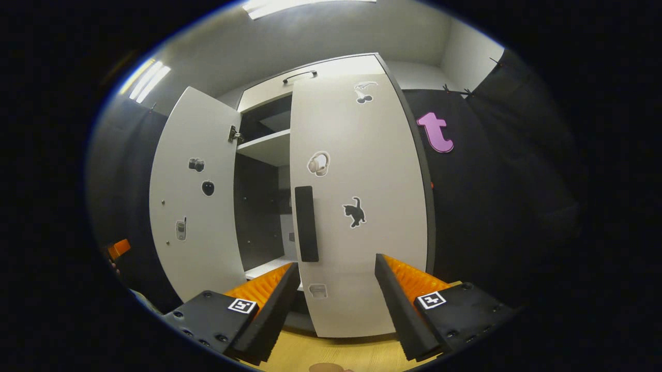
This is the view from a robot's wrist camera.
(1) Has the point at [399, 92] got more than 60 centimeters of space between it and the camera? Reply YES or NO.
Solution: NO
(2) Has the point at [260, 143] got more than 100 centimeters of space between it and the camera? Reply YES or NO.
Solution: NO
(3) Has the point at [438, 120] got more than 30 centimeters of space between it and the camera? Reply YES or NO.
Solution: YES
(4) Has the point at [366, 282] got more than 13 centimeters of space between it and the camera? Reply YES or NO.
Solution: YES
(5) Has the point at [312, 301] got more than 60 centimeters of space between it and the camera? Reply YES or NO.
Solution: NO
(6) Has the point at [384, 306] got more than 47 centimeters of space between it and the camera? Reply YES or NO.
Solution: NO
(7) The point at [263, 205] — depth in centimeters? No need to be exact.
Solution: 60
